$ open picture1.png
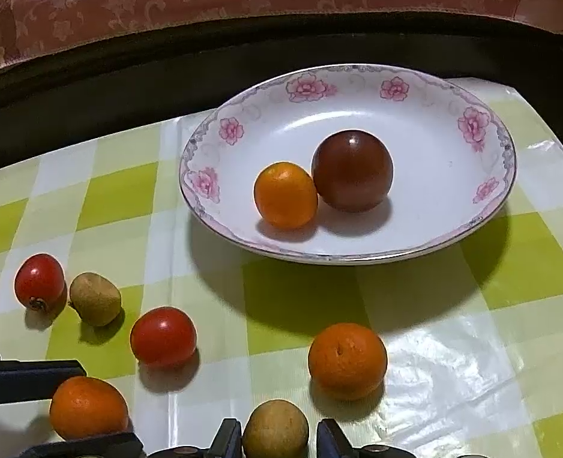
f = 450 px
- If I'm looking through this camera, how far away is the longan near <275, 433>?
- 129mm
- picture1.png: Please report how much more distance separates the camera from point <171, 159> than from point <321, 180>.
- 85mm
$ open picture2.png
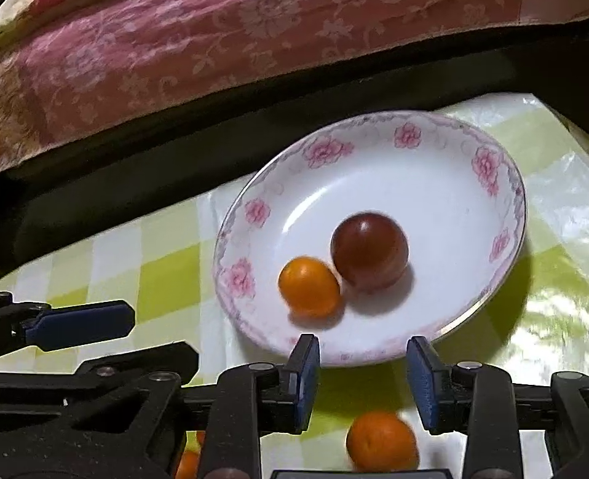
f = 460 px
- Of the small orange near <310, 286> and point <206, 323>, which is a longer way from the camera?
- Point <206, 323>
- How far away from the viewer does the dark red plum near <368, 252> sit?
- 232mm
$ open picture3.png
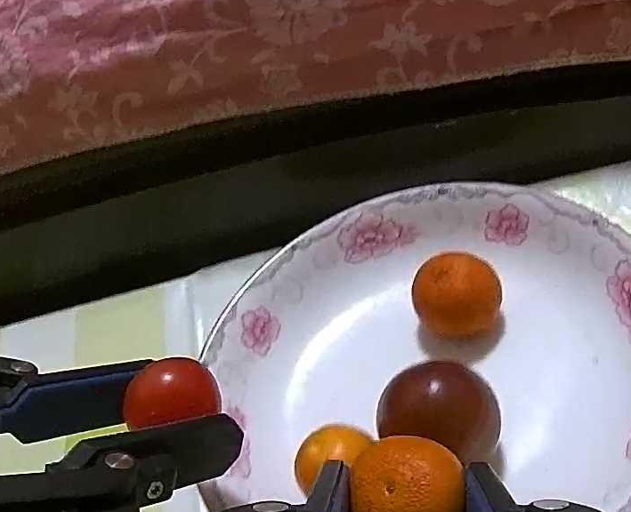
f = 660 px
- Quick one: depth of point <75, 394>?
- 178mm
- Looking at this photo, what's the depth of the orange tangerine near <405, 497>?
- 127mm
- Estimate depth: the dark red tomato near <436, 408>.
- 199mm
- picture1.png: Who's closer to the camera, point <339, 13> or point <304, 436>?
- Point <304, 436>
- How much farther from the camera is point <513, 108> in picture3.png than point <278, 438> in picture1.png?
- 163mm
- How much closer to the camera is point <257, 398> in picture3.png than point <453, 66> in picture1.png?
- 63mm
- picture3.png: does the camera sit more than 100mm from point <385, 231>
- Yes
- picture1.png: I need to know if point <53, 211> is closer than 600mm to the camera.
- Yes
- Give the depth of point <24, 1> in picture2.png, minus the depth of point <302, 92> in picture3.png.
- 86mm
